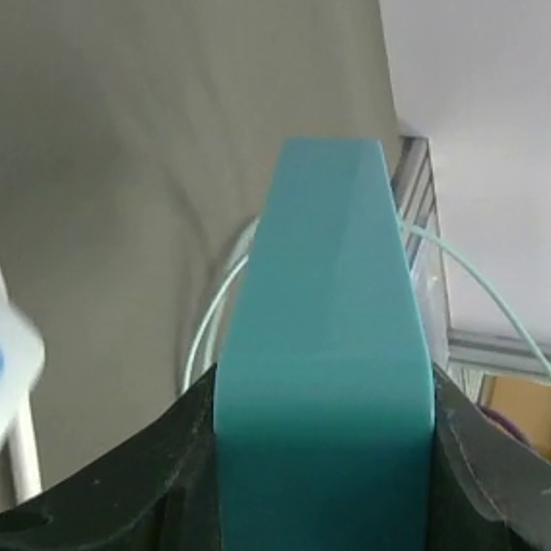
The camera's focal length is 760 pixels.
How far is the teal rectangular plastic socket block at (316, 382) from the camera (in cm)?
10.6
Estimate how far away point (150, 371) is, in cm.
29.0
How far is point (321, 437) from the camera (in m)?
0.104
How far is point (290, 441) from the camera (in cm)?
10.4
